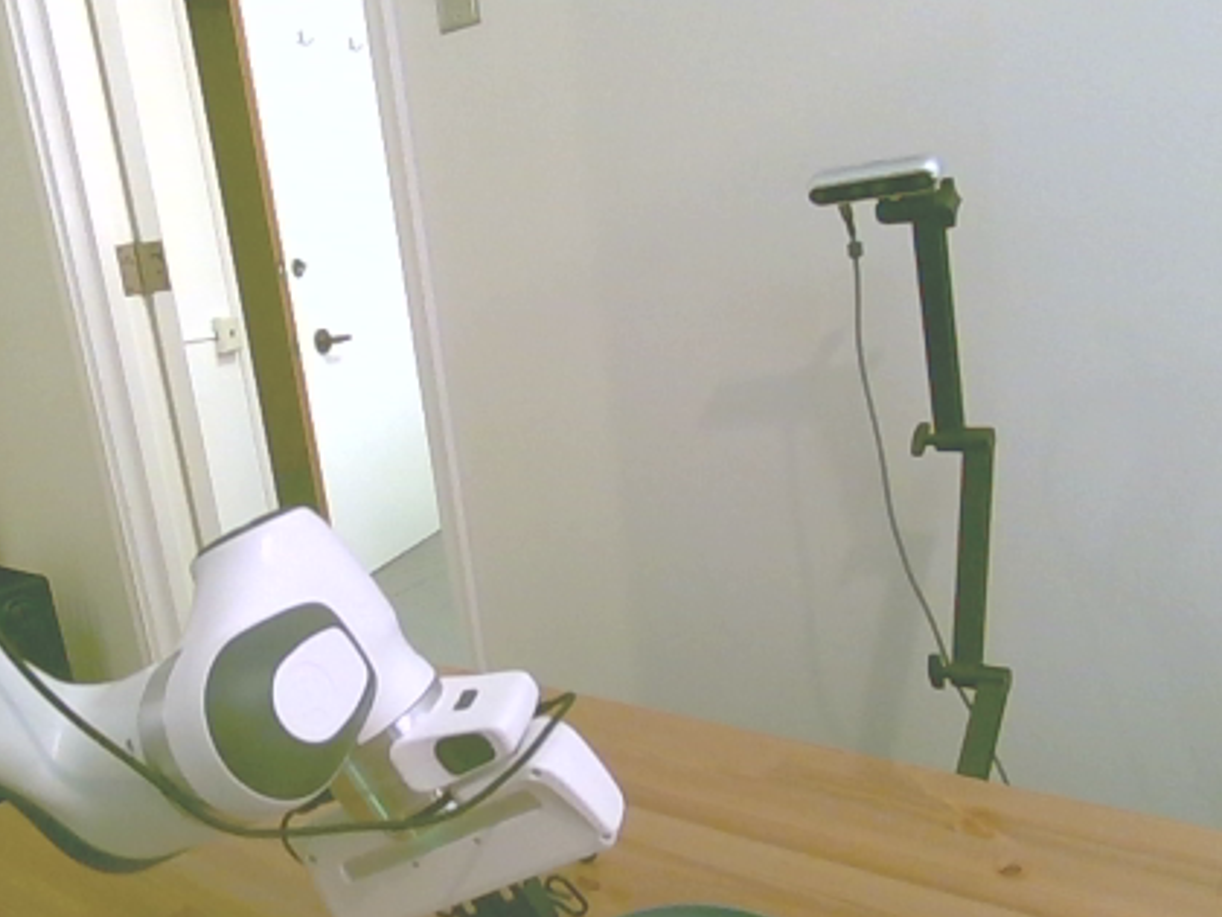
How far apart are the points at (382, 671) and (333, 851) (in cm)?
13.5
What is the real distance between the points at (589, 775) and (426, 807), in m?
0.093
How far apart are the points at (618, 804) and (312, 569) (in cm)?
21.3
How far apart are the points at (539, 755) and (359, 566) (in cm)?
14.3
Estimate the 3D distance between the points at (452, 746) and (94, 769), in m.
0.180
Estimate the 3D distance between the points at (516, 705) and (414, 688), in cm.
5.7
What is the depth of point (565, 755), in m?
0.622
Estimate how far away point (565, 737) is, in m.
0.634
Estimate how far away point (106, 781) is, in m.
0.558
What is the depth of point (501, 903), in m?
0.670
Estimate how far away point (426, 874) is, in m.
0.668
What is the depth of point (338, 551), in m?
0.625
